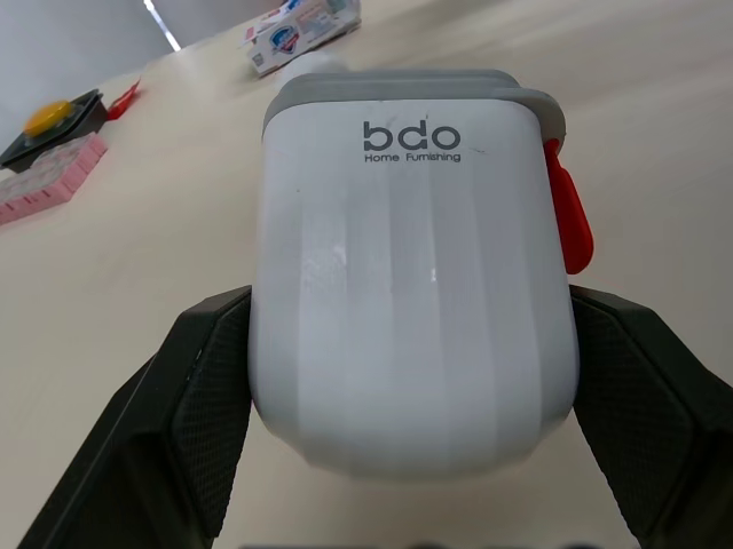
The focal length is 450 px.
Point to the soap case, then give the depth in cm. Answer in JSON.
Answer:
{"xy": [412, 286], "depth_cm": 7.6}

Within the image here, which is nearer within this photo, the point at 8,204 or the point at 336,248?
the point at 336,248

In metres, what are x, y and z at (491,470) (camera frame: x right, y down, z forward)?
(0.021, 0.033, 0.074)

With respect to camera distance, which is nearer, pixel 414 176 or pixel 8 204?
pixel 414 176

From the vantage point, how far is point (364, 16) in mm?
429

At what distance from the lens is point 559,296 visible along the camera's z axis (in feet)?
0.257

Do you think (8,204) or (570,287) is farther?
(8,204)

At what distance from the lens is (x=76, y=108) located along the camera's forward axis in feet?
1.755

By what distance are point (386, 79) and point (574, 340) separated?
6.3 centimetres

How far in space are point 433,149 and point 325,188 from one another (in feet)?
0.071

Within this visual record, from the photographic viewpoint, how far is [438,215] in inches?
3.14

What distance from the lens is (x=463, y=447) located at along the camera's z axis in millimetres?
70

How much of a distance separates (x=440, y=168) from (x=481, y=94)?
0.021m

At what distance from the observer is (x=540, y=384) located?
0.235ft

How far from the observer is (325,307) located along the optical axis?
0.250ft

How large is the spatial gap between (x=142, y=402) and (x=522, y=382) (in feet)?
0.185

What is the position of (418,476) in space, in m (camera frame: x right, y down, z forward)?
(0.008, 0.033, 0.072)

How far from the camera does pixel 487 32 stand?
0.302 meters
